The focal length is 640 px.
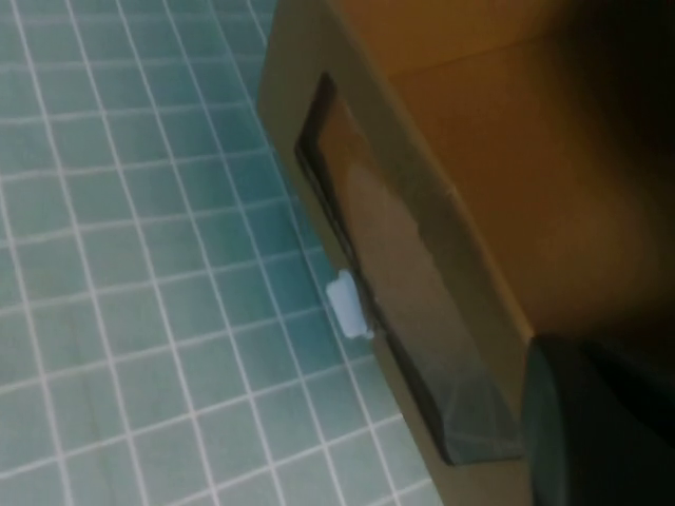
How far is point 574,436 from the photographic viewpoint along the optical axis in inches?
3.09

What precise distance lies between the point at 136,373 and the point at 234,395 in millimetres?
66

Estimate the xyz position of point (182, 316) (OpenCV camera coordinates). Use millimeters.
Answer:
(-101, 39, 439)

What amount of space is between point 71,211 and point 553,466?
0.424 m

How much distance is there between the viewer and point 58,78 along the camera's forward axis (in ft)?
1.589

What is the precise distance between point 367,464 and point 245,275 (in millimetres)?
161

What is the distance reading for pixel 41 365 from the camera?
39.1cm

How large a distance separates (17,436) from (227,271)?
0.171 meters

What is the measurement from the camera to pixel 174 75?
20.88 inches

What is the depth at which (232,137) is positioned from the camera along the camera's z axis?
0.525m

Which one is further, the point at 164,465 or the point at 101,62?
the point at 101,62

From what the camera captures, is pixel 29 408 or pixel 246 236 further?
pixel 246 236

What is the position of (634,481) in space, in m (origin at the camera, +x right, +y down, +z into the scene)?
(0.032, 0.023, 0.068)

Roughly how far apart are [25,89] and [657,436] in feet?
1.615

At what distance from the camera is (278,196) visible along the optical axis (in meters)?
0.517

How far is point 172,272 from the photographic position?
450 millimetres

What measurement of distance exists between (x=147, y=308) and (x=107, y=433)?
0.086m

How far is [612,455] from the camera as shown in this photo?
7.4 cm

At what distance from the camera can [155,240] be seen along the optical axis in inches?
17.96

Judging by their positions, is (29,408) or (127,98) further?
(127,98)

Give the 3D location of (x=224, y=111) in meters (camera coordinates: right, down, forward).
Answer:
(-0.088, -0.125, 0.534)
